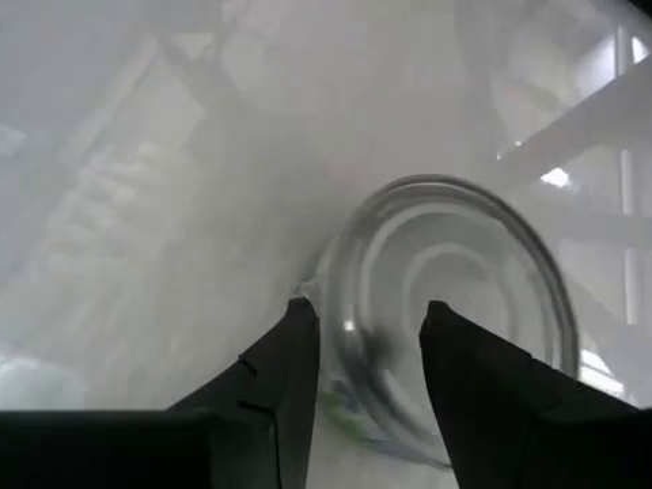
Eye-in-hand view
What's the distance to the spot at (535, 341) from the camera position in meters?
=> 0.126
So how far away from us is the spot at (205, 368) in this picture in meters?
=> 0.122
Please verify whether the lens is less than 0.1 metres from the spot at (258, 57).
=> No
Which object lies further away from the lens, the spot at (48, 264) or the spot at (618, 232)?
=> spot at (618, 232)
